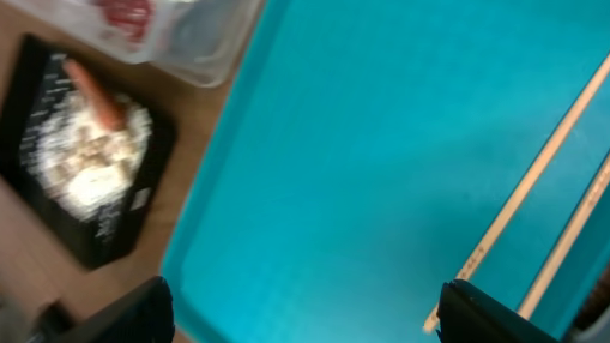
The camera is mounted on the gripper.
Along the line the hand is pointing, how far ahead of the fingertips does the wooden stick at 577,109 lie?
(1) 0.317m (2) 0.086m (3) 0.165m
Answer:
3
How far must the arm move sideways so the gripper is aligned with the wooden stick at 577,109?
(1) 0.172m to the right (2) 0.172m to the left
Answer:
1
